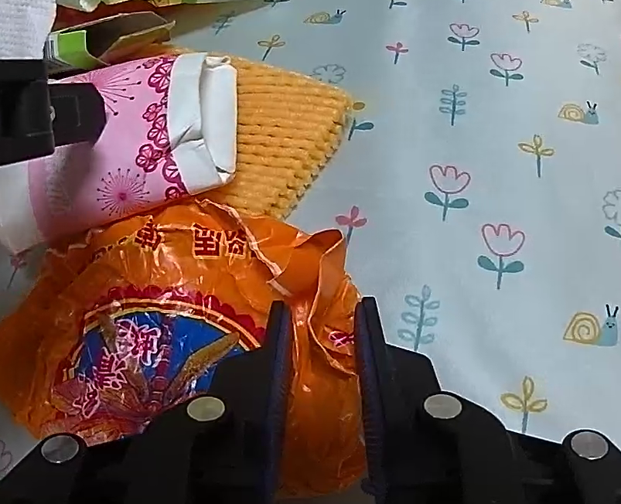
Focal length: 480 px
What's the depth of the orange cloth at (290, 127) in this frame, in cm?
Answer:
17.1 cm.
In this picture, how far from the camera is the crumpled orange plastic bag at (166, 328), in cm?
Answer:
12.7 cm.
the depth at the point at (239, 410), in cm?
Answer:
8.1 cm.
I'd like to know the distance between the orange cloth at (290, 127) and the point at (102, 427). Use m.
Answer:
0.120 m.
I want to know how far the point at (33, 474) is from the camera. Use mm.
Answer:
62 mm.
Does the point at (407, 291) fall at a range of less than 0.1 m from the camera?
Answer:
No.
